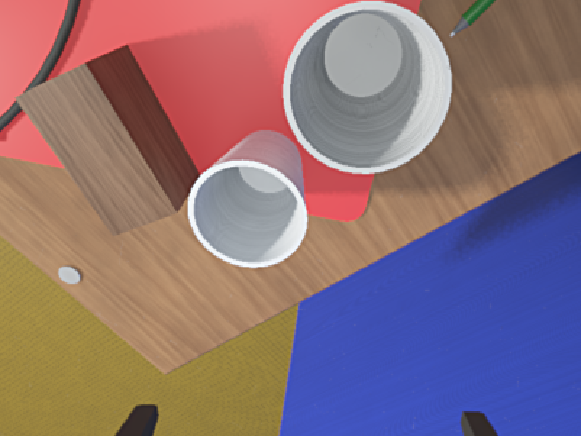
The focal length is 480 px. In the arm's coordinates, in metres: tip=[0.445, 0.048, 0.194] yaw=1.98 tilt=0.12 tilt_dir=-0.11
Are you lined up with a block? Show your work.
Block: pixel (113, 139)
Spot straight below the gripper: (336, 127)
Error right in the image ≈ -0.129 m
Error up in the image ≈ 0.006 m, ignoring height (the point only appears below the landing spot because of the viewpoint)
Image right, in the arm's axes = (cos(yaw), sin(yaw)) = (cos(1.98), sin(1.98)) = (-0.398, 0.917)
Image up, in the arm's axes = (-sin(yaw), cos(yaw)) = (-0.917, -0.398)
Move = error right × image right + error up × image up = -0.129 × (-0.398, 0.917) + 0.006 × (-0.917, -0.398) = (0.046, -0.121) m
Target = tip + move = (0.445, 0.048) + (0.046, -0.121) = (0.491, -0.073) m
Length of the move = √(0.046² + (-0.121)²) = 0.129 m
Lined up (within 0.02 m)? 0.129 ≥ 0.02, so no
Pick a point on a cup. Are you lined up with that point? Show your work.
Cup: pixel (367, 87)
Spot straight below the gripper: (336, 127)
Error right in the image ≈ 0.019 m
Error up in the image ≈ 0.028 m
Image right, in the arm's axes = (cos(yaw), sin(yaw)) = (cos(1.98), sin(1.98)) = (-0.398, 0.917)
Image up, in the arm's axes = (-sin(yaw), cos(yaw)) = (-0.917, -0.398)
Move = error right × image right + error up × image up = 0.019 × (-0.398, 0.917) + 0.028 × (-0.917, -0.398) = (-0.033, 0.006) m
Target = tip + move = (0.445, 0.048) + (-0.033, 0.006) = (0.412, 0.054) m
Length of the move = √((-0.033)² + 0.006²) = 0.034 m
Lined up (within 0.02 m)? 0.034 ≥ 0.02, so no
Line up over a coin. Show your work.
Coin: pixel (70, 274)
Spot straight below the gripper: (336, 127)
Error right in the image ≈ -0.223 m
Error up in the image ≈ -0.138 m
Image right, in the arm's axes = (cos(yaw), sin(yaw)) = (cos(1.98), sin(1.98)) = (-0.398, 0.917)
Image up, in the arm's axes = (-sin(yaw), cos(yaw)) = (-0.917, -0.398)
Move = error right × image right + error up × image up = -0.223 × (-0.398, 0.917) + (-0.138) × (-0.917, -0.398) = (0.215, -0.150) m
Target = tip + move = (0.445, 0.048) + (0.215, -0.150) = (0.660, -0.102) m
Length of the move = √(0.215² + (-0.150)²) = 0.262 m
Lined up to begin with (within 0.02 m)? 0.262 ≥ 0.02, so no
